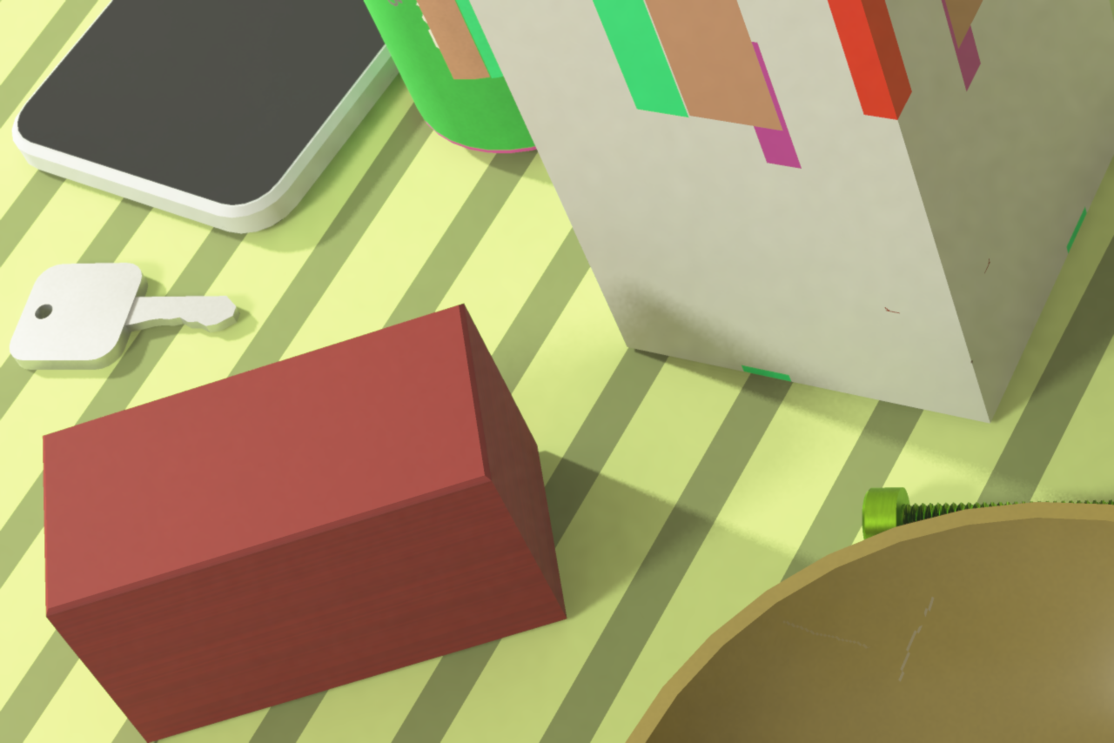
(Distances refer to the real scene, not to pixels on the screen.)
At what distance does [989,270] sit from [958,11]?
0.170 feet

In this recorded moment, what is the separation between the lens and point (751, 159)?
1.484 feet

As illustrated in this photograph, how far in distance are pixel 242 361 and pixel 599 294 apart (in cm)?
7.3

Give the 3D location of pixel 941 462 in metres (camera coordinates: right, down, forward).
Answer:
(0.067, 0.016, 0.484)

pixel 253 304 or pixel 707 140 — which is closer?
pixel 707 140

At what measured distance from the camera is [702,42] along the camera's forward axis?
0.43m

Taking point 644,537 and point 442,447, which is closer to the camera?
point 442,447

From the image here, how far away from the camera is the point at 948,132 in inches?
17.48

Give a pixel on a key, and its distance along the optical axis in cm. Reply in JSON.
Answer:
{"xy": [101, 316], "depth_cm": 56.4}

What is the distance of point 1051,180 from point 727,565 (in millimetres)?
88

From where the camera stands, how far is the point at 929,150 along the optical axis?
0.44 metres

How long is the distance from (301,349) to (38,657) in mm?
79

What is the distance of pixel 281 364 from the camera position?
48.4cm

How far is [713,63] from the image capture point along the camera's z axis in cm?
43.6

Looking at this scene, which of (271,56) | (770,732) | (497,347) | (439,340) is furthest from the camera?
(271,56)

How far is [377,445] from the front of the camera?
1.529 ft

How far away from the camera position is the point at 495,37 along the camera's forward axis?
457mm

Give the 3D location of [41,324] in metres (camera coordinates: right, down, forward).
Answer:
(-0.105, -0.010, 0.568)
